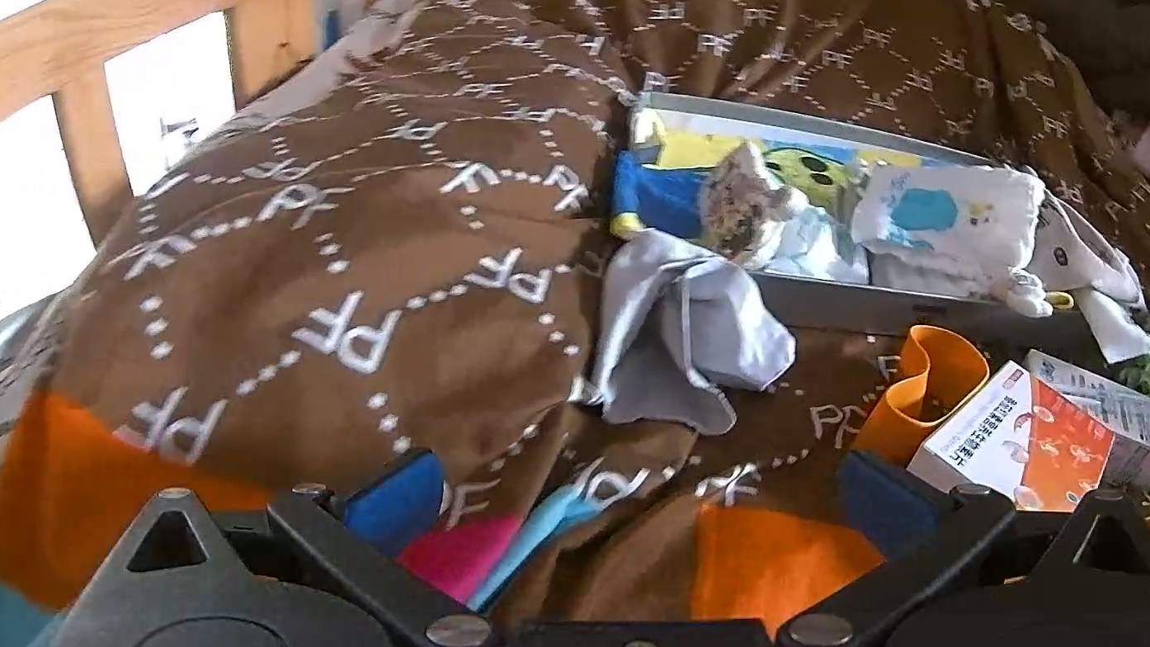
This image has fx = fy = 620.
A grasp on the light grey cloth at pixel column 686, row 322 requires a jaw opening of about 9cm.
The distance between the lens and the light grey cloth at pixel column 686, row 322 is 26cm.
